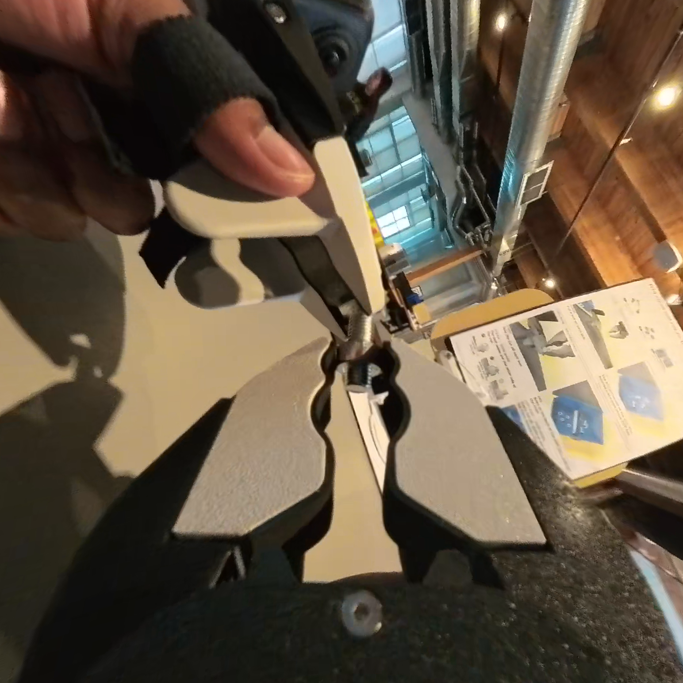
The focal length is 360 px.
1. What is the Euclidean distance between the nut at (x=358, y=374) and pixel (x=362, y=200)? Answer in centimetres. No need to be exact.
6 centimeters
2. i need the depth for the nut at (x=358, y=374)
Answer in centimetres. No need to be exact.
12 centimeters
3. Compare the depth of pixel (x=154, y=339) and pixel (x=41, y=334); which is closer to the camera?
pixel (x=41, y=334)
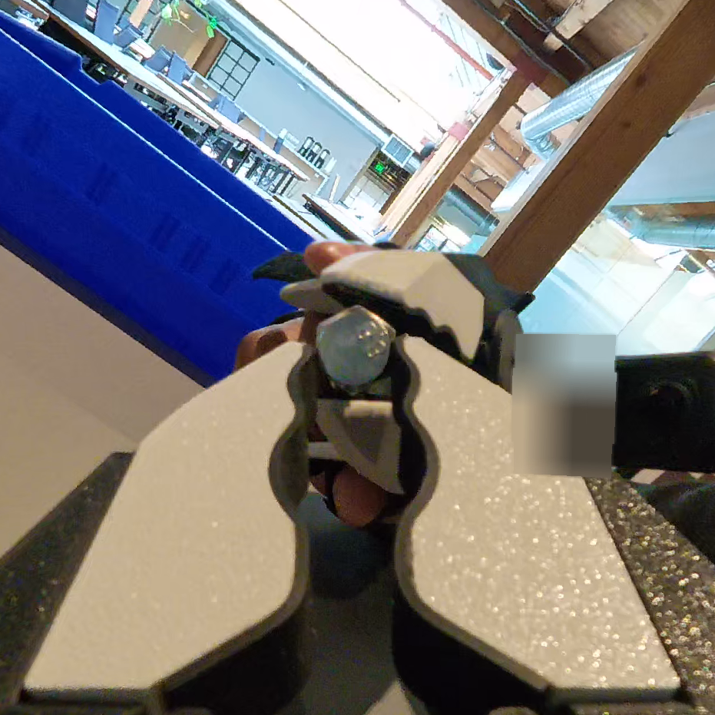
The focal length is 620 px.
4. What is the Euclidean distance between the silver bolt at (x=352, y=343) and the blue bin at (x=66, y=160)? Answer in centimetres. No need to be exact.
33 centimeters
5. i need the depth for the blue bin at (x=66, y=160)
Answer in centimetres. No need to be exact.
39 centimeters
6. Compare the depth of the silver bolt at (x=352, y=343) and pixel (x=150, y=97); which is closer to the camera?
the silver bolt at (x=352, y=343)
